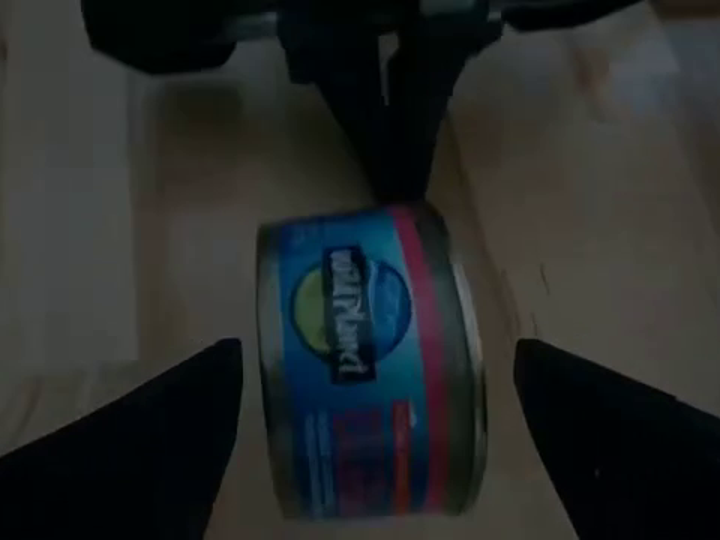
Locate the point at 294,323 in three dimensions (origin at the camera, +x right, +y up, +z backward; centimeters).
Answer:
(-1.4, -1.1, -10.1)

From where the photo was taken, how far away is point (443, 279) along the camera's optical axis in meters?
0.11

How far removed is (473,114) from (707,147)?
121 millimetres

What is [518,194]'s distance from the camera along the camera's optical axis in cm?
21.8

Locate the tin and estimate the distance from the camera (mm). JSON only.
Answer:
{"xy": [363, 353], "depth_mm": 100}

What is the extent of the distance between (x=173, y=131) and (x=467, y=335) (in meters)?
0.16

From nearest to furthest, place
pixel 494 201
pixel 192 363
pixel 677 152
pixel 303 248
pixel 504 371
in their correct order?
1. pixel 192 363
2. pixel 303 248
3. pixel 504 371
4. pixel 494 201
5. pixel 677 152

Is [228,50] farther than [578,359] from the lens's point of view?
Yes

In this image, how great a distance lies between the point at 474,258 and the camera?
203 mm

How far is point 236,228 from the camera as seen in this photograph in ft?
0.62

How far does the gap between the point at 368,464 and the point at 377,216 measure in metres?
0.06

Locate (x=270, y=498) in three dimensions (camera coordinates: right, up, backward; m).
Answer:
(-0.030, -0.076, -0.159)

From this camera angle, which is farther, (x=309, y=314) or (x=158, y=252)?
(x=158, y=252)

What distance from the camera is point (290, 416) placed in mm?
98

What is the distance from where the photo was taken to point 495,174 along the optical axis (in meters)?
0.22

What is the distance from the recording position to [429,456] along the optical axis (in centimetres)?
10.2

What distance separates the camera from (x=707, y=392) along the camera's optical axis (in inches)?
7.93
